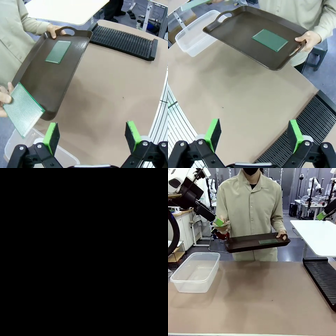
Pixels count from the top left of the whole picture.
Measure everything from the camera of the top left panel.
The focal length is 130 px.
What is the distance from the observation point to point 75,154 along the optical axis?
0.50 metres

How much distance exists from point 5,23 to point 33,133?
53.0 cm

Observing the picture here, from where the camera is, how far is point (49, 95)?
428mm

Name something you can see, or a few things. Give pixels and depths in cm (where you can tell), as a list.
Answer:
- tray (50,80): 45.8 cm
- gridded PCB (22,110)

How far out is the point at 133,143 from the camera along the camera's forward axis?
0.334 ft

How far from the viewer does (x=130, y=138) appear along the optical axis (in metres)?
0.12

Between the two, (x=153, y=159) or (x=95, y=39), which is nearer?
(x=153, y=159)

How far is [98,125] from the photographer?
1.818 ft

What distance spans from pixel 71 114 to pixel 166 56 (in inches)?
26.94

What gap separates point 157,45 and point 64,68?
67.1 cm

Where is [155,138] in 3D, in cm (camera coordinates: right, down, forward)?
(40.5, 31.1, 59.5)

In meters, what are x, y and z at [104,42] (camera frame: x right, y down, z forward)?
(0.131, -0.266, 0.773)

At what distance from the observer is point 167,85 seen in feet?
2.41

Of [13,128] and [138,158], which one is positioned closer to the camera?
[138,158]

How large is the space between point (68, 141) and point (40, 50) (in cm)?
44.0

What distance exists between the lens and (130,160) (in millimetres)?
76

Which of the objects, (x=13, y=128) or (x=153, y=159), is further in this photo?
(x=13, y=128)

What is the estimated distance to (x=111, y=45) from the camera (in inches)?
29.75
